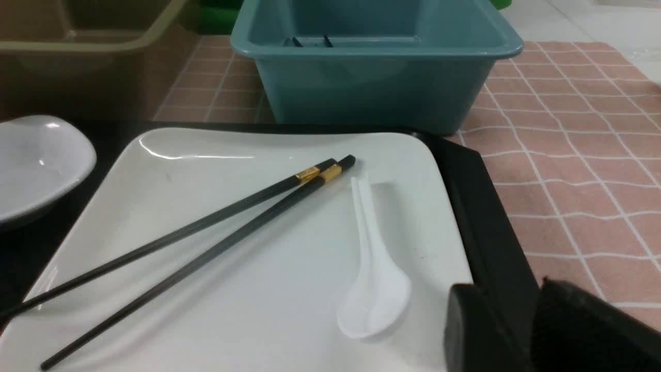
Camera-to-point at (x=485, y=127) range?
17 in
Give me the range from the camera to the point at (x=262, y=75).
15 in
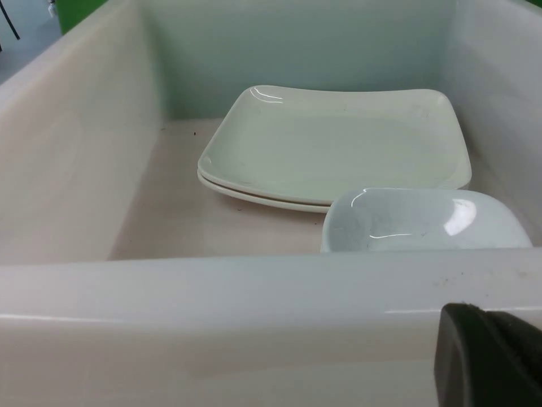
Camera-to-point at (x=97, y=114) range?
16 in
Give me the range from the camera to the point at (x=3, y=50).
38 in
